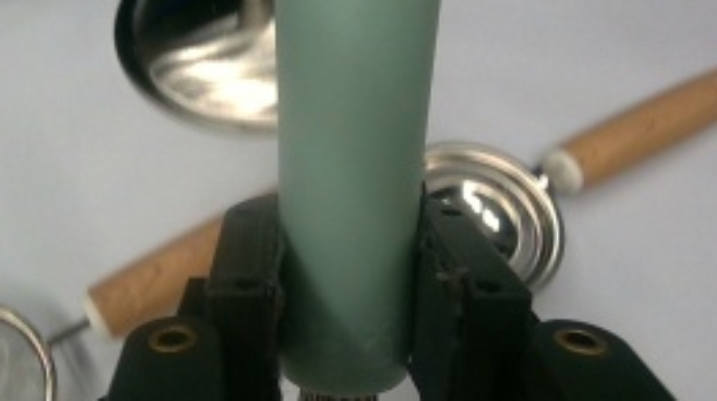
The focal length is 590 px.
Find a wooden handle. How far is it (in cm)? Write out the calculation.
Position in the image: (682, 110)
Edges: (651, 100), (673, 144)
Apparent size = √((673 − 651)² + (144 − 100)²) = 49 px
True size ≈ 2.0 cm
Distance from the camera = focal length × true size / apparent size = 590 × 2.0 / 49 = 24.1 cm
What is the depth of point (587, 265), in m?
0.233
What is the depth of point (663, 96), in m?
0.248
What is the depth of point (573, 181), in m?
0.234
